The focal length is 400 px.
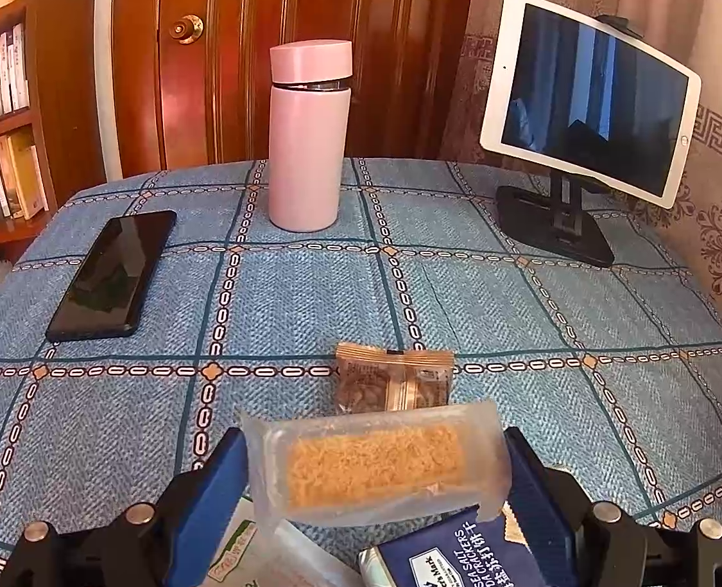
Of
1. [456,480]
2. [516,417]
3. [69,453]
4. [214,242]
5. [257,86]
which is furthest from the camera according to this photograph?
[257,86]

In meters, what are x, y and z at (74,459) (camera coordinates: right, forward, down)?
(-0.151, 0.152, 0.082)

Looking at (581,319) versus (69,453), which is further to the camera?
(581,319)

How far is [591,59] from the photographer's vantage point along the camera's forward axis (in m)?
0.28

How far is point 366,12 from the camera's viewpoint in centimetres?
71.6

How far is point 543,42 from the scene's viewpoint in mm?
282

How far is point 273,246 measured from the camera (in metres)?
0.32

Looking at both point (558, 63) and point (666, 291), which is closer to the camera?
point (558, 63)

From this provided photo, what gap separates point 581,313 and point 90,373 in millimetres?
364

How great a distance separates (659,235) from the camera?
1.452ft

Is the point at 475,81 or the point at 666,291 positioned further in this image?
the point at 475,81

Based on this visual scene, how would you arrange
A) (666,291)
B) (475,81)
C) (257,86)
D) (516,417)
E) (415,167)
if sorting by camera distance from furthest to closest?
(257,86), (475,81), (415,167), (666,291), (516,417)

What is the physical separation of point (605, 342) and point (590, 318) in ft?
0.09

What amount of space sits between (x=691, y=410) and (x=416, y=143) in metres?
0.84

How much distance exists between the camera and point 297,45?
255mm

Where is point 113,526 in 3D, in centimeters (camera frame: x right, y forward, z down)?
(-5.1, 5.7, 4.5)

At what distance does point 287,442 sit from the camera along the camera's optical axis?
0.337 feet

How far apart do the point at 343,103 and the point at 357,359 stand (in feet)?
0.66

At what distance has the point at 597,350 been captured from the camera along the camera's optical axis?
0.26m

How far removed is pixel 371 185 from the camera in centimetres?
43.6

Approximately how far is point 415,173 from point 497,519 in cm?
41.7

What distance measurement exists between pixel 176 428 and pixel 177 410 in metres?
0.01

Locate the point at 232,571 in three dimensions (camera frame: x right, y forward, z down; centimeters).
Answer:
(-5.1, 11.9, 10.6)
